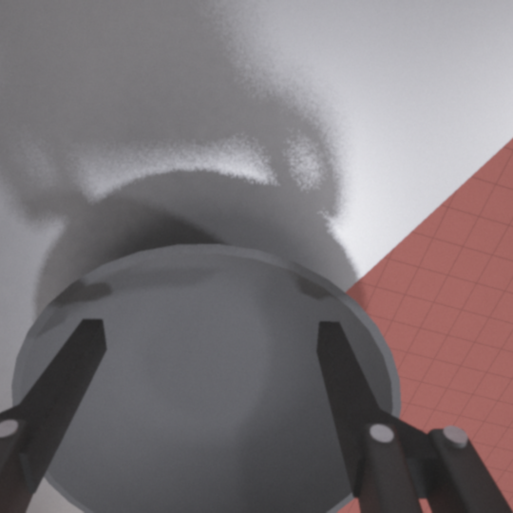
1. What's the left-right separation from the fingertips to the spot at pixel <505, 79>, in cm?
Right by 9.9 centimeters
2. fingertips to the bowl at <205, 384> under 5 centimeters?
No
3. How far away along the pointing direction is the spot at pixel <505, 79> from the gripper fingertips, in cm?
Roughly 4.5 centimeters
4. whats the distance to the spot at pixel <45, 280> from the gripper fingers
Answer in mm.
Roughly 81 millimeters
